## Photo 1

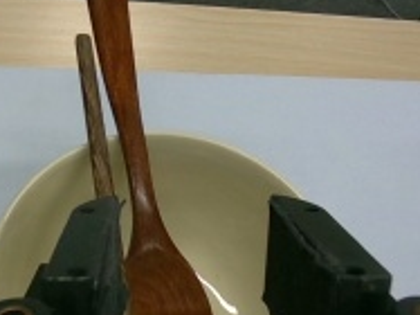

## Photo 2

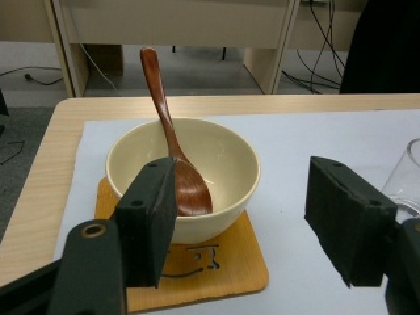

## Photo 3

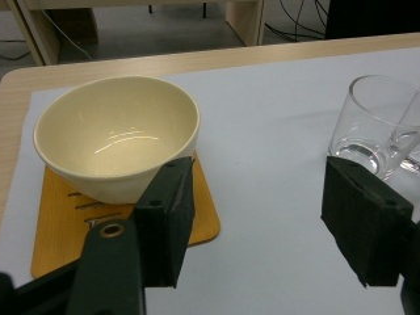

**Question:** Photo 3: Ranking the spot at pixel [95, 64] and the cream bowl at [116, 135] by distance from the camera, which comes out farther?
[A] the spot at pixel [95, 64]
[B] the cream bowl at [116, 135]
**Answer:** [A]

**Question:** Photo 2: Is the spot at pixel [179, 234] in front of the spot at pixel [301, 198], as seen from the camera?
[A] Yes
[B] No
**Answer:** [A]

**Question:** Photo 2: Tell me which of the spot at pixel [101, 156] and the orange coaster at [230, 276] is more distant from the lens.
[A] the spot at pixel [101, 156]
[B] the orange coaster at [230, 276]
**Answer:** [A]

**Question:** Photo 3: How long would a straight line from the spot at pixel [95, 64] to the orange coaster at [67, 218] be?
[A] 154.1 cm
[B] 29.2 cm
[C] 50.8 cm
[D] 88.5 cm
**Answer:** [B]

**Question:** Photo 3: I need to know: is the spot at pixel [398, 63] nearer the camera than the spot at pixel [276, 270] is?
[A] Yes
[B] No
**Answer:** [B]

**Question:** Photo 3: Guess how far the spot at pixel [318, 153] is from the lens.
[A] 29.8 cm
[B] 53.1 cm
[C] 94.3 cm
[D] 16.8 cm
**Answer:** [A]

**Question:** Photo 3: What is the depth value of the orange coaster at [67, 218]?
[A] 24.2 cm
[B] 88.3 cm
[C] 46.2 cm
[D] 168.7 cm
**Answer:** [A]

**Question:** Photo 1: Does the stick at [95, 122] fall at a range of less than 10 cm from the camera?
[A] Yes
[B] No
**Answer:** [B]

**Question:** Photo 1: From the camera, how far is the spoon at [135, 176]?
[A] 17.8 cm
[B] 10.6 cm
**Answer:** [A]

